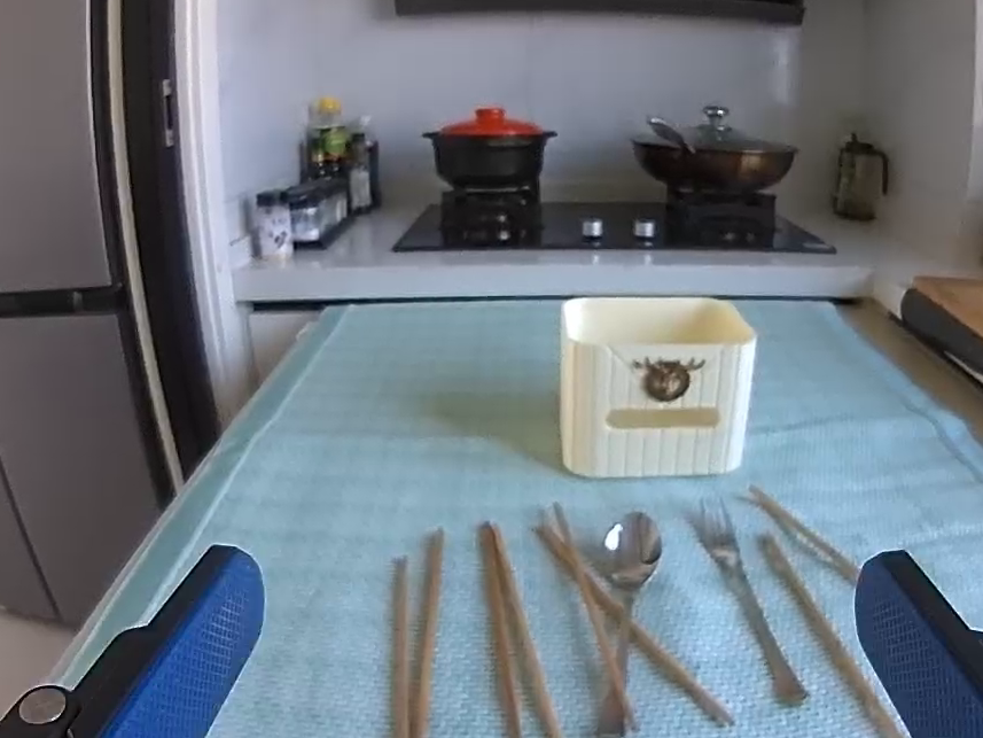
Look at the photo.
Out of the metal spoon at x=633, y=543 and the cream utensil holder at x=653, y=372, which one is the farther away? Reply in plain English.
The cream utensil holder.
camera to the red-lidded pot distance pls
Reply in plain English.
1.213 m.
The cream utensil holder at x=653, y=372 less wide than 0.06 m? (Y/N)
N
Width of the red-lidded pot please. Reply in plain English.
Maybe 0.202 m.
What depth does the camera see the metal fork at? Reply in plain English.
The camera is 0.534 m from the metal fork.
